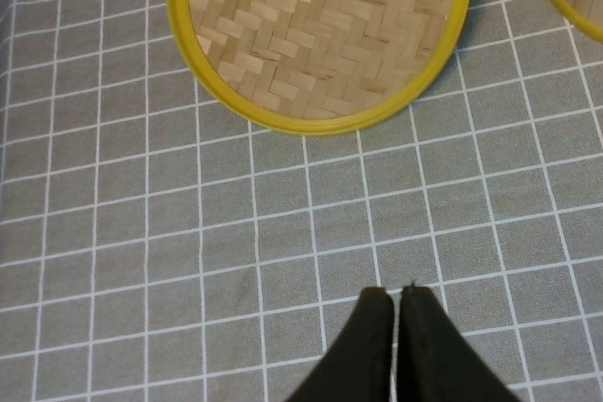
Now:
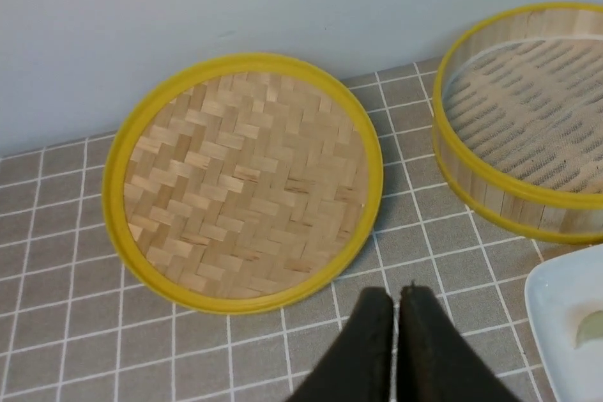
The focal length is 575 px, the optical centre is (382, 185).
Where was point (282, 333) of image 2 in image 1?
[359, 155]
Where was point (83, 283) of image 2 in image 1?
[158, 98]
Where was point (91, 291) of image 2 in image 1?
[166, 106]
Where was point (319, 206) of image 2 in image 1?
[396, 19]
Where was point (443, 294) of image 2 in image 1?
[531, 123]
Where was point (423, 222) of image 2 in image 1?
[513, 38]
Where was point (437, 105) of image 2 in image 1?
out of view
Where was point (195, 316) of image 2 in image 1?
[270, 134]
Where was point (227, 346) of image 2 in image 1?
[304, 166]
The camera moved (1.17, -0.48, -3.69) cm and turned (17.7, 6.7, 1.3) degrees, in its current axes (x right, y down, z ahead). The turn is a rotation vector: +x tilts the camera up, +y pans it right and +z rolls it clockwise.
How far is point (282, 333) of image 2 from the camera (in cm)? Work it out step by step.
In image 1: (359, 155)
Lens distortion: small
With the camera's turn undone = (359, 155) rotated by (-17.7, -6.7, -1.3) degrees = (290, 338)
Parallax in x = 290 - 282 = 8 px, too small to triangulate
Depth ≈ 49.8 cm
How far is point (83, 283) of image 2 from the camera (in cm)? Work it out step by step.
In image 1: (158, 98)
Lens distortion: small
With the camera's turn undone = (158, 98) rotated by (-17.7, -6.7, -1.3) degrees = (75, 284)
Parallax in x = 75 - 83 = -8 px, too small to triangulate
Depth ≈ 54.1 cm
